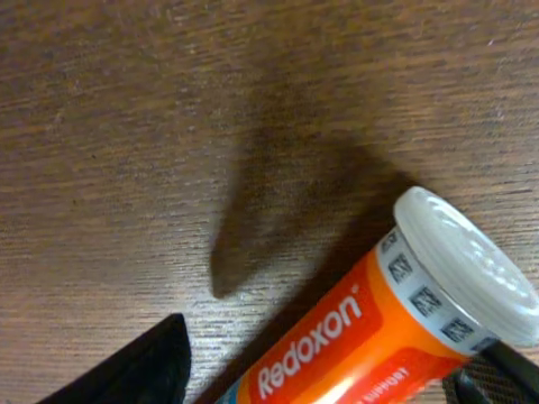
Lining my fingers up with the tube near (x=408, y=303) takes a sideways move of 1.7 cm right.
The estimated depth of the tube near (x=408, y=303) from the camera is 6.3 cm.
Per the wrist feed, pointing the jaws at the tube near (x=408, y=303) needs a move up.
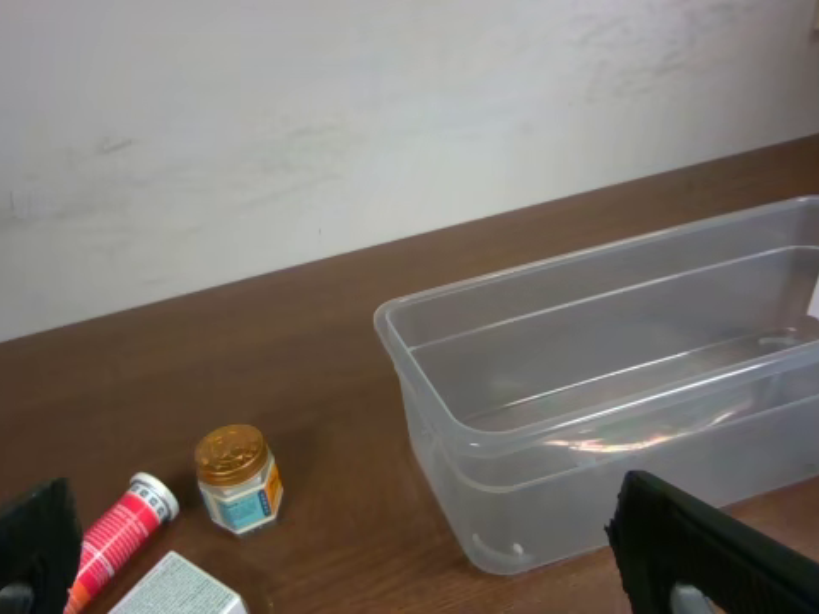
Lining my fingers up with the jar takes a sideways move of 6.1 cm left.
The estimated depth of the jar from the camera is 29.3 cm.
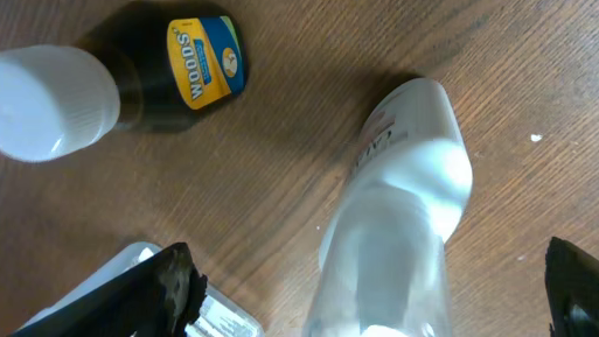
Lining my fingers up with the bottle takes a sideways move of 1.0 cm right.
The estimated depth of the bottle from the camera is 9.6 cm.
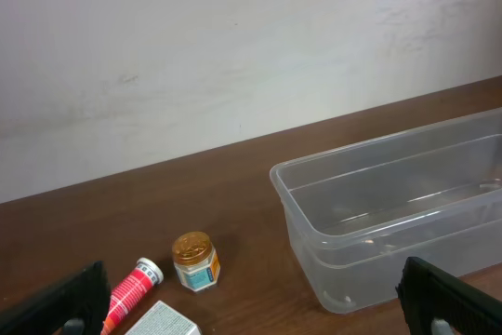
Lining my fingers up with the jar near (x=194, y=261) takes a sideways move of 6.1 cm left.
The estimated depth of the jar near (x=194, y=261) from the camera is 29.2 cm.
